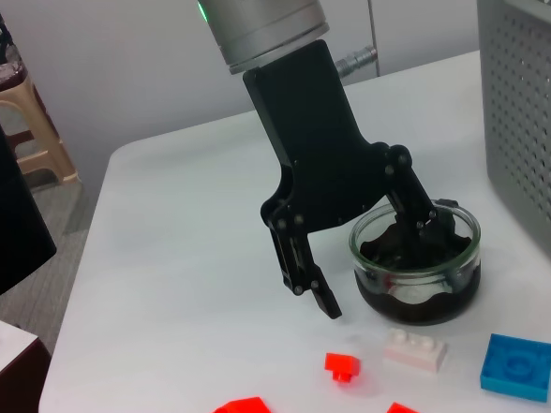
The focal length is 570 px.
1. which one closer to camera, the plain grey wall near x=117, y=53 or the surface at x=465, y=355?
The nearer one is the surface at x=465, y=355.
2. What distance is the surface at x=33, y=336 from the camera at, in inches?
The surface at x=33, y=336 sits about 29.1 in away.
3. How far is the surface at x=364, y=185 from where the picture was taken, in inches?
Depth: 11.9 in.
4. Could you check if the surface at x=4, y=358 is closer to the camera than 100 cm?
yep
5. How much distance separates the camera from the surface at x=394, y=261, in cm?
It's about 35.2 cm away.
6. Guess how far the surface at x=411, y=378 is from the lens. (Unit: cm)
It's roughly 30.8 cm from the lens.
